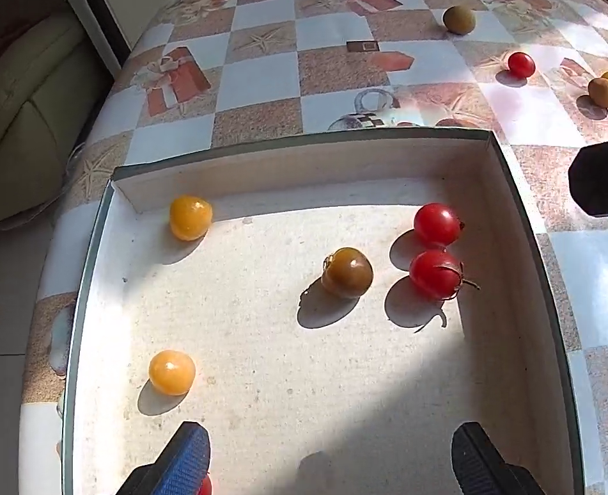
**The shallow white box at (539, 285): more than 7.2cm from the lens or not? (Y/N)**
Y

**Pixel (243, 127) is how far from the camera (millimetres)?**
~261mm

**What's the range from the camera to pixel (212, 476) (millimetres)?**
~148mm

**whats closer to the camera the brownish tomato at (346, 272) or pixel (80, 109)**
the brownish tomato at (346, 272)

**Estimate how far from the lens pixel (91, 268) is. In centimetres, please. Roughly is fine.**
~18cm

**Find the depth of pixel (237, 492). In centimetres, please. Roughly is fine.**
~14cm

